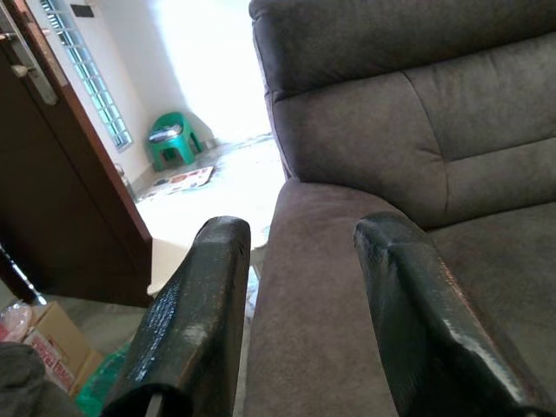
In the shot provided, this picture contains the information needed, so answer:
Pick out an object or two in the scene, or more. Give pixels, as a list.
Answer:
- green stool (173, 143)

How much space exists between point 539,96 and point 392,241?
2.545 ft

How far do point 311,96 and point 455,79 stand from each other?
279 millimetres

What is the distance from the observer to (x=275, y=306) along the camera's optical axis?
45.0 cm

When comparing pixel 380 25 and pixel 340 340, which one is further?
pixel 380 25

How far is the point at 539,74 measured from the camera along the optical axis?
0.662m

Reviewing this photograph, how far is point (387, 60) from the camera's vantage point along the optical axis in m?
0.682

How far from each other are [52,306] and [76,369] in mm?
172

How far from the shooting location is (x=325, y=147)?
70.3cm

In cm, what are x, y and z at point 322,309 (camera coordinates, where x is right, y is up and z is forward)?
(5.0, -12.3, 41.0)

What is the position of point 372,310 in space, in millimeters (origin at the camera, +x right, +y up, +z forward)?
(24, -28, 91)

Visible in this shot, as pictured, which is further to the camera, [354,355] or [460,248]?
[460,248]

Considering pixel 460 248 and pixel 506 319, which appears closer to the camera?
pixel 506 319

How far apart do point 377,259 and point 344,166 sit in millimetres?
635

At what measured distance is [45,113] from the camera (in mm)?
1042

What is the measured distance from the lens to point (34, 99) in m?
1.026

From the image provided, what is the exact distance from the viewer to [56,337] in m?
0.870

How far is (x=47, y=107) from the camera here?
40.40 inches
